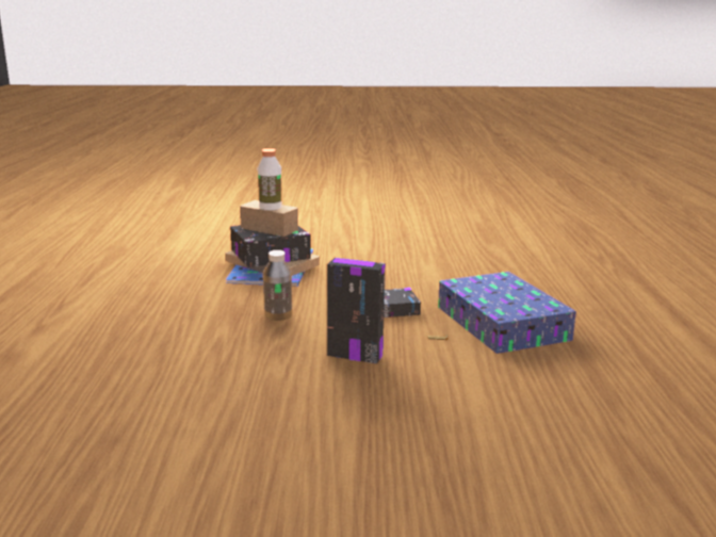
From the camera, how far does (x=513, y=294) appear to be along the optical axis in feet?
4.713

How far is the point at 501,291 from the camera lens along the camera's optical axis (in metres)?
1.452

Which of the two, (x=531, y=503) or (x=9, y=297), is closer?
(x=531, y=503)

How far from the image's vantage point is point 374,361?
128.1cm

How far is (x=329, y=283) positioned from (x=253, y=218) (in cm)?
50.0

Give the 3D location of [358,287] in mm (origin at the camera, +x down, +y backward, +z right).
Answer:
(32, -1244, 1)

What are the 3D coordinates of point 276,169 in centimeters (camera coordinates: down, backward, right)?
(-22.3, -164.7, -18.4)

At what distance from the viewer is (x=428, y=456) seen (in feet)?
3.352

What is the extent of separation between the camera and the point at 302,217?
2154 mm

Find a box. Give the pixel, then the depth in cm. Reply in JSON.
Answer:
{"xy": [506, 311], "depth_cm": 135.6}

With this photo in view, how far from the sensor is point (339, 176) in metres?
2.681

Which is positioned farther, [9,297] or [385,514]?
[9,297]

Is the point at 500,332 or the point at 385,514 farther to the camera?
the point at 500,332

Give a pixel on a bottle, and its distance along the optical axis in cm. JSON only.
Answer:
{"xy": [277, 288], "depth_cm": 142.7}

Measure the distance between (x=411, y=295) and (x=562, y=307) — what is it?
299 mm

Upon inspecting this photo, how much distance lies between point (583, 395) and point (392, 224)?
3.295 feet

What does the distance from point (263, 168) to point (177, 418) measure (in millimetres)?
706

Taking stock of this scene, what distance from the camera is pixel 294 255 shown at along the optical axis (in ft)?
5.533

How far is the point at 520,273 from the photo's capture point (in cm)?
172.7
